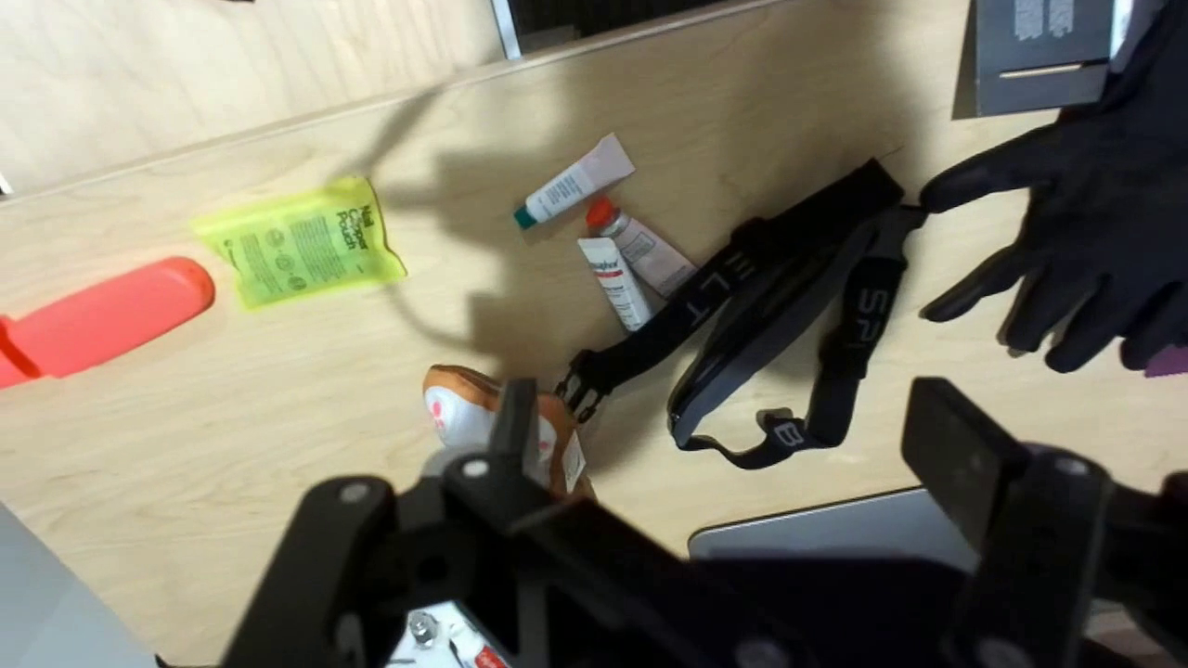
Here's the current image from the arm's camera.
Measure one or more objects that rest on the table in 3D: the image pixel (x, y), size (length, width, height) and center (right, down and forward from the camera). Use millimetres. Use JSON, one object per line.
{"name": "small tube", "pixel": [603, 257], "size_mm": [60, 19, 19], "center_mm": [14, -33, 394]}
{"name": "black belt", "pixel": [774, 276], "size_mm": [220, 152, 30], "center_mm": [109, 11, 418]}

